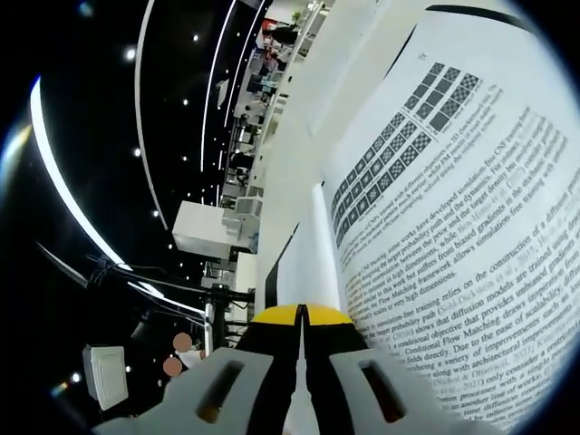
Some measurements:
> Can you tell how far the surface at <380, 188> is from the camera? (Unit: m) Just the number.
0.090
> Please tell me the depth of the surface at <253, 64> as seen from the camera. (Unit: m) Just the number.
3.413
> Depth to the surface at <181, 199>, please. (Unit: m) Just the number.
4.224
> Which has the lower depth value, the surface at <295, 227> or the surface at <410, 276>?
surface at <410, 276>
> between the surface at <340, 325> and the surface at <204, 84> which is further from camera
surface at <204, 84>
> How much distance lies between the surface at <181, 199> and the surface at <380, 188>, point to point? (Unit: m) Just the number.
5.139
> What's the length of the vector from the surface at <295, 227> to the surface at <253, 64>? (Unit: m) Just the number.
5.081
